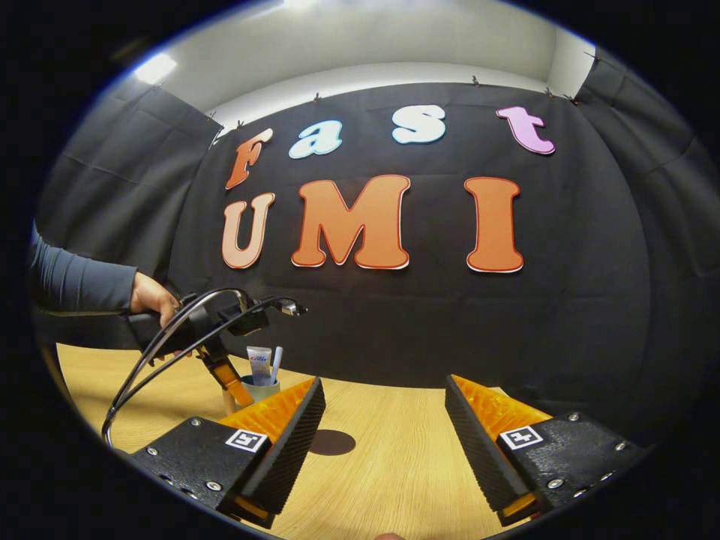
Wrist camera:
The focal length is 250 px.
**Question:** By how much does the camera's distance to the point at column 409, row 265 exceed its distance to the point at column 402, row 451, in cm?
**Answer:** 34.5

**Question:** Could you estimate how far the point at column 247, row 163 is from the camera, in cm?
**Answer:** 92.2

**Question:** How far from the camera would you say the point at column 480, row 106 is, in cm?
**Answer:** 56.7

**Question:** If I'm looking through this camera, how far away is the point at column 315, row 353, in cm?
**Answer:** 68.5

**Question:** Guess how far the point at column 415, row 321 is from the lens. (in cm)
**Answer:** 59.1

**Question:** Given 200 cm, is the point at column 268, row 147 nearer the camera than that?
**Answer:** Yes.

